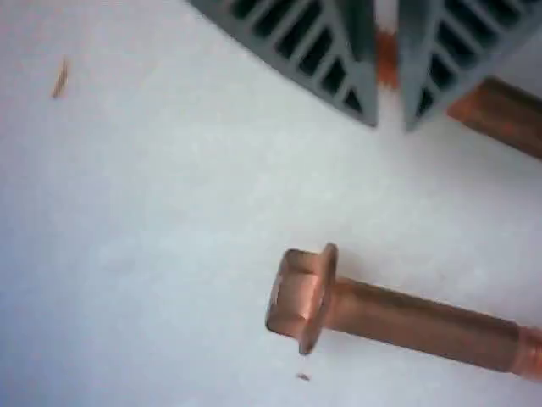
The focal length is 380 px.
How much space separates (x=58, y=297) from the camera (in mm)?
164

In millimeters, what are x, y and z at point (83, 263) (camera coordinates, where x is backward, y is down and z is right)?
(-168, 26, -82)

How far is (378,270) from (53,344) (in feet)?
0.460

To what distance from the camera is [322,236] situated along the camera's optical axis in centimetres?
17.0

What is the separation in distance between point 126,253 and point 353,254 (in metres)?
0.100

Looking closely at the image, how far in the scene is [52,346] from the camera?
159mm

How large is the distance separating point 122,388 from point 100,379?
1.0 centimetres

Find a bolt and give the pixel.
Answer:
(500, 110)

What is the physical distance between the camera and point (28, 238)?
17.2 cm

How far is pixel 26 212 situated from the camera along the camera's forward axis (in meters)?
0.175

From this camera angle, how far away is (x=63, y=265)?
0.552ft

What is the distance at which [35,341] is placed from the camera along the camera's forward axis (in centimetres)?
16.0

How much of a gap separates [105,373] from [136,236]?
0.186ft

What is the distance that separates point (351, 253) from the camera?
16.8 centimetres

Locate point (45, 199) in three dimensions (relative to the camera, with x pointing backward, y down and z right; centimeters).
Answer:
(-17.6, -0.2, -10.3)
